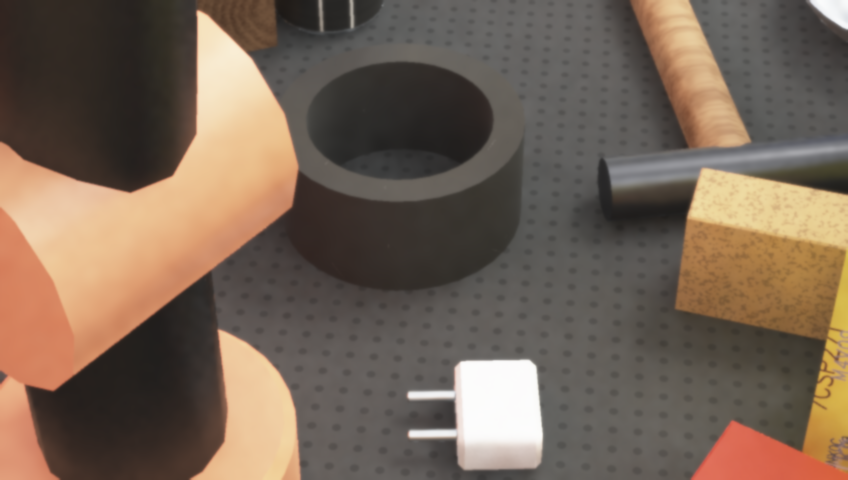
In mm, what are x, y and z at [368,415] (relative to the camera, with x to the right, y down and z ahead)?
(-21, 66, 652)

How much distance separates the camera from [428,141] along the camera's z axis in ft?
2.492

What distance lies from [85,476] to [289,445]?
70 mm

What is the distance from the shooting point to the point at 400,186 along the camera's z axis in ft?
2.211

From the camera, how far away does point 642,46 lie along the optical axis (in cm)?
81.9

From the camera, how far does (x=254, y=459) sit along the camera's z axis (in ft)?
1.939

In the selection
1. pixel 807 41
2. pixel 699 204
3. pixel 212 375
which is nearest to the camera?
pixel 212 375

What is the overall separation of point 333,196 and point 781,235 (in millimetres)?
171

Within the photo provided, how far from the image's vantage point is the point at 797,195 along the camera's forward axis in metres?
0.666

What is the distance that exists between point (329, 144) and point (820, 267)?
8.46 inches

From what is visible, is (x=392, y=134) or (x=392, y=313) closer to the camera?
(x=392, y=313)

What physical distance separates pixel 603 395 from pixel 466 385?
57 millimetres

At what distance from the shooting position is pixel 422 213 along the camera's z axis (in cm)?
67.3

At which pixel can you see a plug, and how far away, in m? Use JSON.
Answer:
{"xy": [490, 415], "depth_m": 0.627}

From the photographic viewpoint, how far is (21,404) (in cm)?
60.9

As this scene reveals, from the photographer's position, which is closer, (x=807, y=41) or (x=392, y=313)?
(x=392, y=313)

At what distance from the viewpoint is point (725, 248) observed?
0.662 metres

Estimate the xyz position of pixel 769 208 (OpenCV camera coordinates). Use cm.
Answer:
(13.1, -1.2, 66.1)
